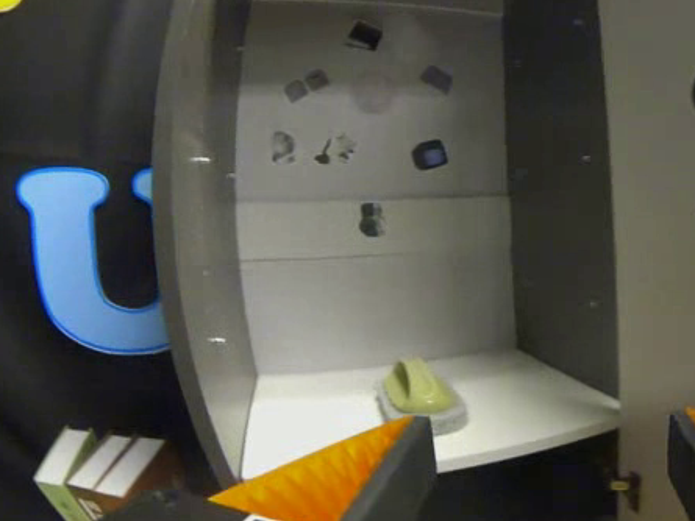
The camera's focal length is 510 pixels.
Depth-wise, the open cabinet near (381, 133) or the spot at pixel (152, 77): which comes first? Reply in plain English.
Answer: In the depth comparison of the open cabinet near (381, 133) and the spot at pixel (152, 77), the closer one is the open cabinet near (381, 133).
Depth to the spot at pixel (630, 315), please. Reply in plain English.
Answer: In this image, the depth of the spot at pixel (630, 315) is roughly 14.5 inches.
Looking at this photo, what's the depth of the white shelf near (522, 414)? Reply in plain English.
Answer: From the look of it, the white shelf near (522, 414) is 17.5 inches from the camera.
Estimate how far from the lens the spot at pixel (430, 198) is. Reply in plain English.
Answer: The spot at pixel (430, 198) lies at roughly 25.3 inches from the camera.
